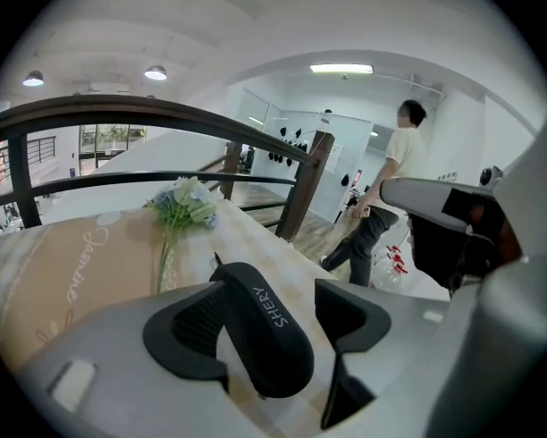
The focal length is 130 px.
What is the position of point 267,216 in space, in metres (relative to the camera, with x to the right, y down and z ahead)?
(-0.101, -0.039, 2.310)

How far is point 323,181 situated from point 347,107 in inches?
69.93

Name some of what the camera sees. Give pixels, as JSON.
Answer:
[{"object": "black glasses case", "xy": [265, 334]}, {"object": "dark railing", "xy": [153, 120]}]

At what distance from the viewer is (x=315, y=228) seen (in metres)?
2.382

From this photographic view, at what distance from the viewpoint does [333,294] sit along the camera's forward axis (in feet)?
0.273

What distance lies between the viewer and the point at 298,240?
73.73 inches

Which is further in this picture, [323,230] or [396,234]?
[323,230]

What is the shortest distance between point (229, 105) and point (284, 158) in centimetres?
190.8

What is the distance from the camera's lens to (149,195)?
1.390 meters

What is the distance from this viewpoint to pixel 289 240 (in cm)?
142.7

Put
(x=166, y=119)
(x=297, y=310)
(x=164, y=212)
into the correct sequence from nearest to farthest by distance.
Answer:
(x=297, y=310) → (x=164, y=212) → (x=166, y=119)

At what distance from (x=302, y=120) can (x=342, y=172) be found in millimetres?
1754

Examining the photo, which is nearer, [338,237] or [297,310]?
[297,310]

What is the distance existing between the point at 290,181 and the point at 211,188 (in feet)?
5.179

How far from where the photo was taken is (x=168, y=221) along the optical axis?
0.233 metres

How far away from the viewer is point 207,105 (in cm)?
258.6

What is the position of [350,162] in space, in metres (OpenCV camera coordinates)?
(1.634, -1.197, 2.475)

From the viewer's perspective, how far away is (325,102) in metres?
2.439
